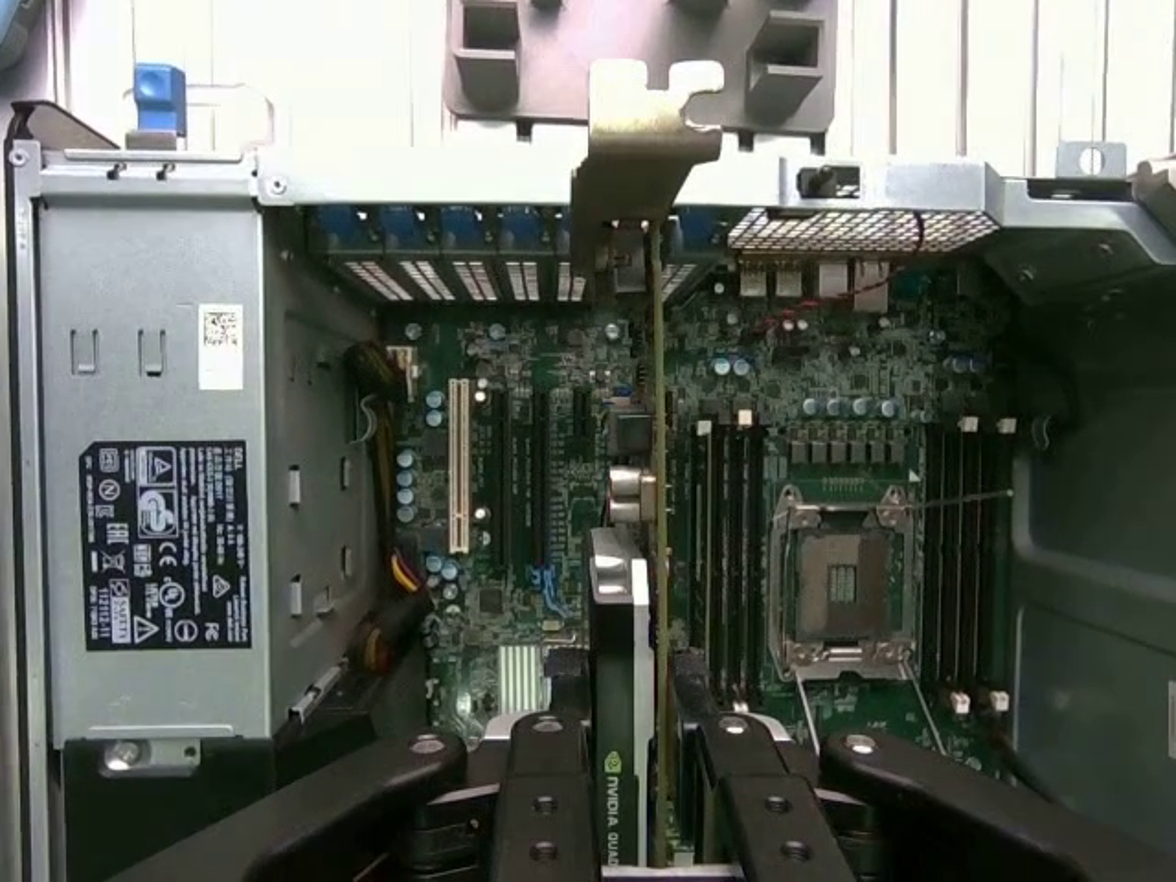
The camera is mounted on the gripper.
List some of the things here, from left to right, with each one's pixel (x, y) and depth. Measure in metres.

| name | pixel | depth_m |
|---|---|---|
| blue plastic latch | [160, 101] | 0.219 |
| green motherboard | [838, 465] | 0.376 |

